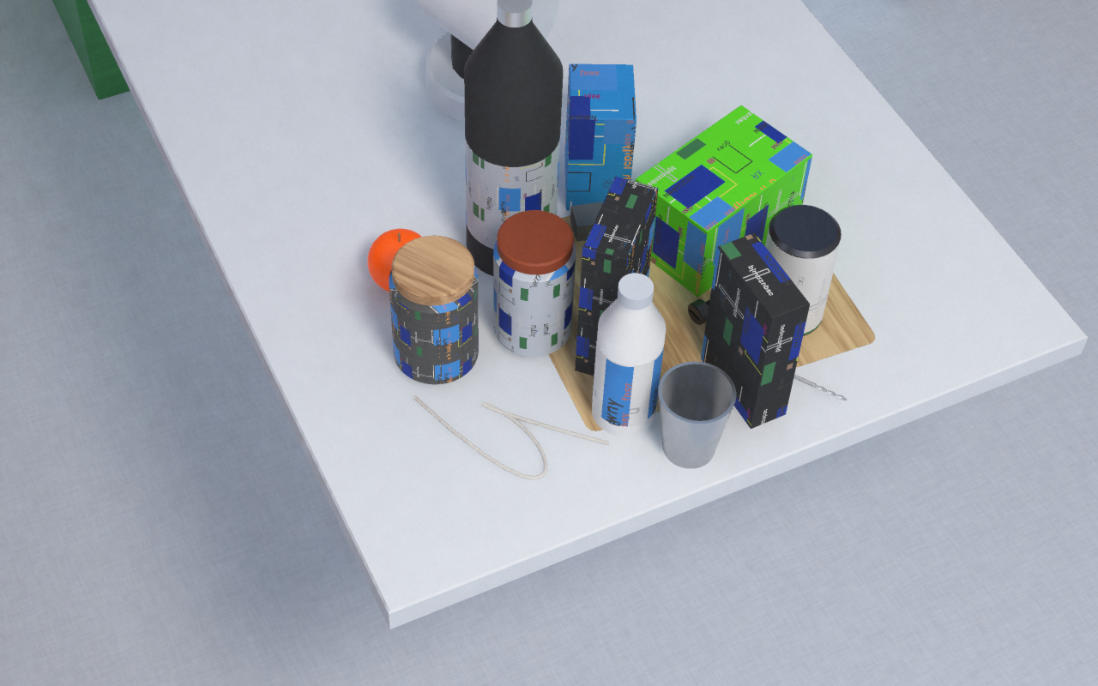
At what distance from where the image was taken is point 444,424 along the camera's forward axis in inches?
63.70

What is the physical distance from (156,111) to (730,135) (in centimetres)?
60.4

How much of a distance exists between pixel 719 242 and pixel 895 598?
843mm

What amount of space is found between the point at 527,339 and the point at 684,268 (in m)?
0.18

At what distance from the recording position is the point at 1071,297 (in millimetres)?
2681

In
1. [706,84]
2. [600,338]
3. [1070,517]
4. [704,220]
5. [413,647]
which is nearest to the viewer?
[600,338]

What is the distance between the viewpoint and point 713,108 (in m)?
1.89

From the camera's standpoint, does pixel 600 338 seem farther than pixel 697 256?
No

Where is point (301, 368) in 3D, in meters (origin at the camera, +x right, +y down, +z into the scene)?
(-0.231, 0.024, 1.658)

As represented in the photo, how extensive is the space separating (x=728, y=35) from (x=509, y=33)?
0.50 m

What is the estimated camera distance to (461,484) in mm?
1581

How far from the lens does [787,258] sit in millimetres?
1611

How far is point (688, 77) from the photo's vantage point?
1921 mm

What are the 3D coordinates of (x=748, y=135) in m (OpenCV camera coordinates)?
(0.194, -0.202, 1.732)

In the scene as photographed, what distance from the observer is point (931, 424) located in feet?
8.28

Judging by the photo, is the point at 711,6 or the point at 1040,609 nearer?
the point at 711,6

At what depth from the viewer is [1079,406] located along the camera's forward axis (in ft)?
8.37

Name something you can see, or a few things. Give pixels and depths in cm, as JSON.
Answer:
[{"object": "block", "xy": [583, 219], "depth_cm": 175.6}, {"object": "box", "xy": [754, 327], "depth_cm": 154.3}]
